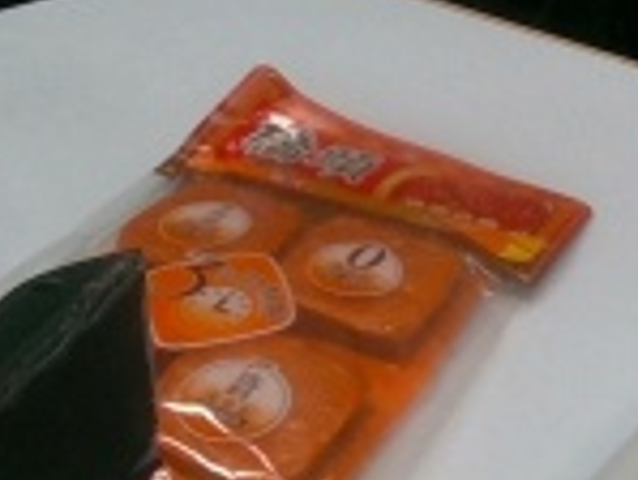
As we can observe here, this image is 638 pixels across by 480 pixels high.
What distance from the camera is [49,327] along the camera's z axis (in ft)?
0.272

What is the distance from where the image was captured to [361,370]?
316 millimetres

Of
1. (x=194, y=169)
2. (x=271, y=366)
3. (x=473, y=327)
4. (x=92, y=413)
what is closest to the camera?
(x=92, y=413)

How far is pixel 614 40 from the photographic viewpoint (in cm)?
183.4

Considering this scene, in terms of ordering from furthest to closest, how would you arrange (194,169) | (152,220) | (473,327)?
1. (194,169)
2. (152,220)
3. (473,327)

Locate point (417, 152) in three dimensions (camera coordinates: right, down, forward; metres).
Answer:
(0.050, -0.044, 0.462)

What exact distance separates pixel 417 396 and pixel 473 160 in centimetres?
18.3

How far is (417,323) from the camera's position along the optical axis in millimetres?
334

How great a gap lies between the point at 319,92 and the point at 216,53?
8.6 centimetres

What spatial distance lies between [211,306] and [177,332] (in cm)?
1.7

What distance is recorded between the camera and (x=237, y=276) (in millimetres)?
348

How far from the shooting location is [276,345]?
1.036ft

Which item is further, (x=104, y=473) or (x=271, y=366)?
(x=271, y=366)

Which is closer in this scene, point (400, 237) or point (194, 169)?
point (400, 237)

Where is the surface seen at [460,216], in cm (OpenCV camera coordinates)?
(6.2, -1.0, 40.1)

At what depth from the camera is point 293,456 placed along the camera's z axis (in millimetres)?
279

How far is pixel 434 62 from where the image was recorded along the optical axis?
577 mm

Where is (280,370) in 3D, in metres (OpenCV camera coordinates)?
(-0.011, 0.042, 0.305)

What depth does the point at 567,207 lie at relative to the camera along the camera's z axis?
0.417 metres

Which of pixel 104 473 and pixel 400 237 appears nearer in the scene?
pixel 104 473

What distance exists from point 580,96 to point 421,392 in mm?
280

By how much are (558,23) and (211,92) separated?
1.417 meters

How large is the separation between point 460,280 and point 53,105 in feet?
0.913
